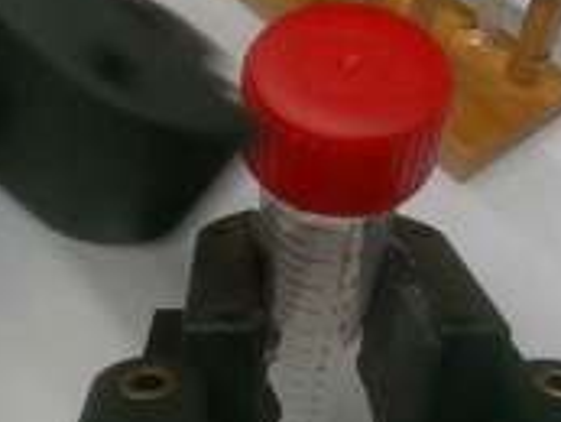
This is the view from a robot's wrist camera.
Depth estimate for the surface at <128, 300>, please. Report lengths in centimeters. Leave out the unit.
23.6

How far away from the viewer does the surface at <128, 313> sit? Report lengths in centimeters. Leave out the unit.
23.3

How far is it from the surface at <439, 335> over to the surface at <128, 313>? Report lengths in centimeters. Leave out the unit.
17.4

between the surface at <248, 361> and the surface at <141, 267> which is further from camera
surface at <141, 267>

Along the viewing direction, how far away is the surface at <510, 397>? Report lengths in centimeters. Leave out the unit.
7.1

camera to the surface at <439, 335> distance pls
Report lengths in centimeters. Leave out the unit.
7.4

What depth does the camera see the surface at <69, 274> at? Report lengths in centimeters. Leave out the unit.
24.2

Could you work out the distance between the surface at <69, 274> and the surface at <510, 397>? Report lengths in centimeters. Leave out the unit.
19.6

